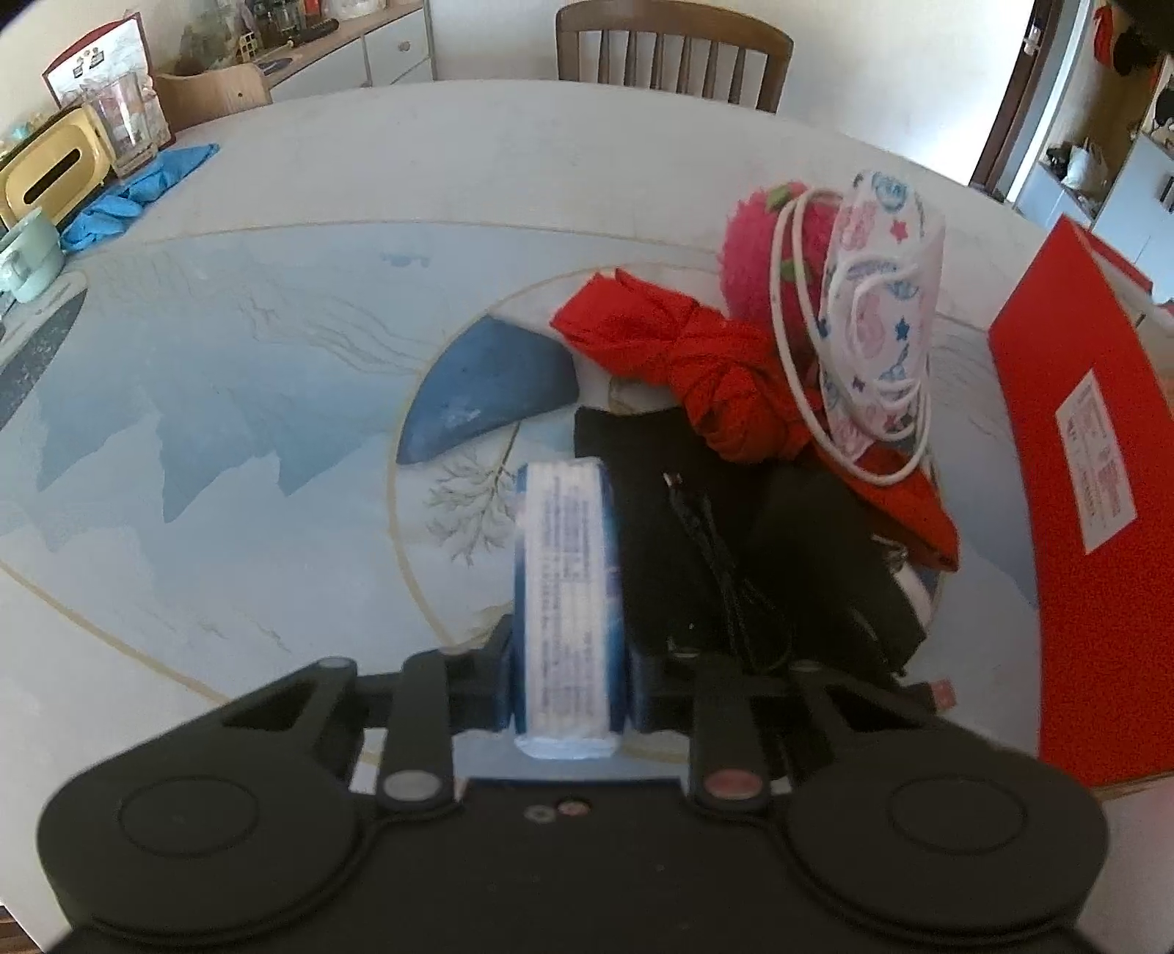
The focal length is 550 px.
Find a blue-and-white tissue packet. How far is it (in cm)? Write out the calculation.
Pixel: (568, 544)
Opposite edges: (570, 460), (570, 759)
Size in pixels = 759 - 460 = 299 px
Actual size ≈ 7.4 cm
Depth = focal length * actual size / size in pixels = 550 * 7.4 / 299 = 13.6 cm
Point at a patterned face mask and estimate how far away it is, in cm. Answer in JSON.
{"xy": [877, 309], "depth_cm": 16.5}
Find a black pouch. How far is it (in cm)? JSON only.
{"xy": [808, 558], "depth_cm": 15.4}
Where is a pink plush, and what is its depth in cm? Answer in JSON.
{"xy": [756, 235], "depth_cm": 19.0}
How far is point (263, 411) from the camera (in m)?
0.225
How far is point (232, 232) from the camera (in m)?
0.309
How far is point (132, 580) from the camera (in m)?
0.181
